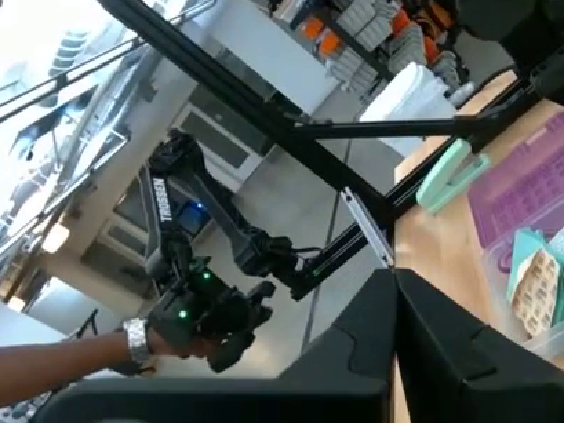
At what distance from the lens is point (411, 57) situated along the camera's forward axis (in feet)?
8.530

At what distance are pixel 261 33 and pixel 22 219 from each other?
3173 mm

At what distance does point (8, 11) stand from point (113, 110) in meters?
1.663

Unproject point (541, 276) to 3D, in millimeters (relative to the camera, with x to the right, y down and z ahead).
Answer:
(206, 52, 329)

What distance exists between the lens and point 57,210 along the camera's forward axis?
5.233m

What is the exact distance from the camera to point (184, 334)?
0.607 meters

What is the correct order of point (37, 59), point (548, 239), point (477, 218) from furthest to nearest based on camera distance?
point (37, 59)
point (477, 218)
point (548, 239)

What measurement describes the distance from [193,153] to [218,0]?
4819mm

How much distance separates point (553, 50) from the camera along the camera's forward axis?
1.297 feet

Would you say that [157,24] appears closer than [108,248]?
Yes

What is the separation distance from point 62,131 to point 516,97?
5034 millimetres

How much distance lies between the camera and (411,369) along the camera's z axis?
0.083 meters

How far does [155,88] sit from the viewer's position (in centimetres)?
518.5

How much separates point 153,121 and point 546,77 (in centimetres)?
526.5

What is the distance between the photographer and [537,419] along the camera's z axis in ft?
0.122

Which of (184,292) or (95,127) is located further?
(95,127)

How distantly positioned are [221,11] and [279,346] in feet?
12.597

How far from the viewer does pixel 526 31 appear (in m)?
0.390

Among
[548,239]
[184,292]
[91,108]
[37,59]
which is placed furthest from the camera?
[91,108]

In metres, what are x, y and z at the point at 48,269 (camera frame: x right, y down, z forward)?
(-2.434, 0.614, 5.117)

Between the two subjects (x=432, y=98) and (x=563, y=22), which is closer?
(x=563, y=22)

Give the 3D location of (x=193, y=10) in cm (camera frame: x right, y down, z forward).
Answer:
(-95.5, -222.7, 510.7)

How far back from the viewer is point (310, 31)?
8.313ft
